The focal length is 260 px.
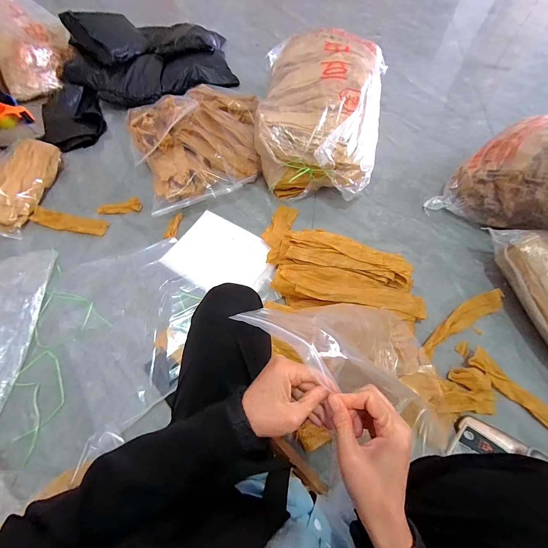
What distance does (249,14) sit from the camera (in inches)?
65.85

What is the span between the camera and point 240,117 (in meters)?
1.099

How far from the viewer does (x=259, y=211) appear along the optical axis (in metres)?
0.998

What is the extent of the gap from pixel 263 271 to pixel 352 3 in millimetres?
1968

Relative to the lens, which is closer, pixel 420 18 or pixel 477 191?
pixel 477 191

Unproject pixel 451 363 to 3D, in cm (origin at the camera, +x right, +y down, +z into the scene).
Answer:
(50.8, 25.5, 74.7)

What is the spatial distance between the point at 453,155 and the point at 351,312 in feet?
3.384

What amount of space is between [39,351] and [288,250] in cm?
79.9

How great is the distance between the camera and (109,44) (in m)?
1.169

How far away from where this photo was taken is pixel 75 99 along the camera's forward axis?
1.146 m

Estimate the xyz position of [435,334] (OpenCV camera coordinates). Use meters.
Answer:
(0.471, 0.176, 0.764)

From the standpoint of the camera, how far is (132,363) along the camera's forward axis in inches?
29.59

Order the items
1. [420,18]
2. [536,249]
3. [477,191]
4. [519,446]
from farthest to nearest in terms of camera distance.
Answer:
[420,18] > [477,191] > [536,249] > [519,446]

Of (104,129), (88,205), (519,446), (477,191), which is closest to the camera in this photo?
(519,446)

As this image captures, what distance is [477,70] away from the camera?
1.823 metres

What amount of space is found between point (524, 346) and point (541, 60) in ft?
5.702

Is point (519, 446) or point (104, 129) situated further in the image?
point (104, 129)

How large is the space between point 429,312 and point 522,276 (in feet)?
0.842

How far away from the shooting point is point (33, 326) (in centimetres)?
78.8

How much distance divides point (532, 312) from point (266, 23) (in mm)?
2035

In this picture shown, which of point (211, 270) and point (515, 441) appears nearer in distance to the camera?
point (515, 441)

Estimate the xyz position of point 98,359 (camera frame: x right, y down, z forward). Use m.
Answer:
(-0.510, 0.247, 0.759)

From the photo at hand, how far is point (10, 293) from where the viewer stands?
814 mm
